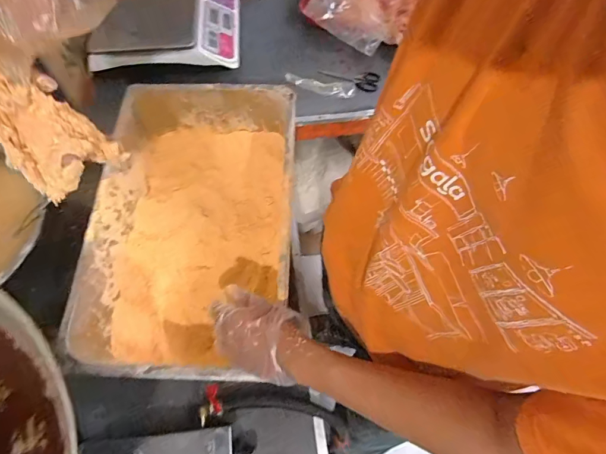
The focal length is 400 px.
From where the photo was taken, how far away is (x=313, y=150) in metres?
1.30

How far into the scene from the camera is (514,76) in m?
0.23

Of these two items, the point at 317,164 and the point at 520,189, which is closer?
the point at 520,189

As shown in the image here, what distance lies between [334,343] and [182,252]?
83.7 cm

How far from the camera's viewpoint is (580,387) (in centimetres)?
26.0

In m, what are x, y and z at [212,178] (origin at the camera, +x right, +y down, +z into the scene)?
(-0.190, -0.102, 0.838)

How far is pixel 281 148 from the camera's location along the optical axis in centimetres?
84.8

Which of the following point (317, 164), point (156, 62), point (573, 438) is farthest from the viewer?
point (317, 164)

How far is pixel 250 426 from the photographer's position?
65.8cm

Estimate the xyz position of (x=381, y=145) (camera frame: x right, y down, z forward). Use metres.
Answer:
(0.073, -0.076, 0.373)

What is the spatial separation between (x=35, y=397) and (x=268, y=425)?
1.153 ft

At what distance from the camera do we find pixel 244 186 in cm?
83.0

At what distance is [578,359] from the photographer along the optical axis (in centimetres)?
25.3

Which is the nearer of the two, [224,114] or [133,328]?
[133,328]

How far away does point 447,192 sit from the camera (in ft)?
1.03

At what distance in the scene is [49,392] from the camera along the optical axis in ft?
1.50

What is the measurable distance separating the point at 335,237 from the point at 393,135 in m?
0.20

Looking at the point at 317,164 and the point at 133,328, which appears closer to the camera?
the point at 133,328

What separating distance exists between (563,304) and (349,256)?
0.938 feet

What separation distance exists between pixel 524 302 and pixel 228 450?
491 millimetres

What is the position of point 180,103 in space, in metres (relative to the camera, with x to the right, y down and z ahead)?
(-0.241, -0.243, 0.781)

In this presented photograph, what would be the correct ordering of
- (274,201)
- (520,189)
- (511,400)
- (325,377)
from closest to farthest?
1. (520,189)
2. (511,400)
3. (325,377)
4. (274,201)

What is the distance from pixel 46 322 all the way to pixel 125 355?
17.0 centimetres
